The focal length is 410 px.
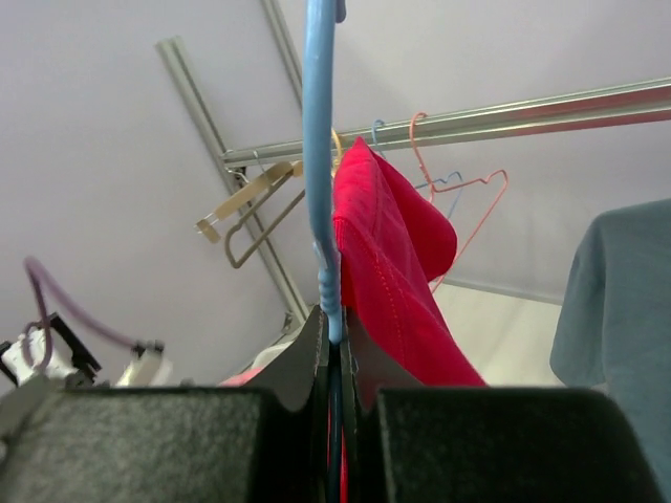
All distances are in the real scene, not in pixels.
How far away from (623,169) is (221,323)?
0.846 m

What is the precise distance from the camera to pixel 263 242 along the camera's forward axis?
0.952m

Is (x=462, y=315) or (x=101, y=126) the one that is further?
(x=462, y=315)

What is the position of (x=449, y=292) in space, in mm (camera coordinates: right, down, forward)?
(272, 92, 1020)

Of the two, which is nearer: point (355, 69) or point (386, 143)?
point (386, 143)

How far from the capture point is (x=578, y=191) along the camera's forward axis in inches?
28.89

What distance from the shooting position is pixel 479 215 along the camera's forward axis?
907 mm

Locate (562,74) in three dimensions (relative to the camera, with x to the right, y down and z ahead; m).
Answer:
(0.356, -0.290, 0.649)

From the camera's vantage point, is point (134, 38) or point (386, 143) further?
point (134, 38)

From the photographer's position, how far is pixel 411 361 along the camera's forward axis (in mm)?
161

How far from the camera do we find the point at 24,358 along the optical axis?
49.7 centimetres

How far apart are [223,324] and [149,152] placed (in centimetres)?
40.8

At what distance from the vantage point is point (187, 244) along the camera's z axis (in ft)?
2.843

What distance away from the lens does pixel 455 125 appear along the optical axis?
1.516 feet

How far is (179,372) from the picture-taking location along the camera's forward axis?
0.902 meters

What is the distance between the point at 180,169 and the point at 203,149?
0.215 feet

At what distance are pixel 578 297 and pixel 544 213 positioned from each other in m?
0.283

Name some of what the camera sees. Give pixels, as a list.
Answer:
- red shirt (388, 262)
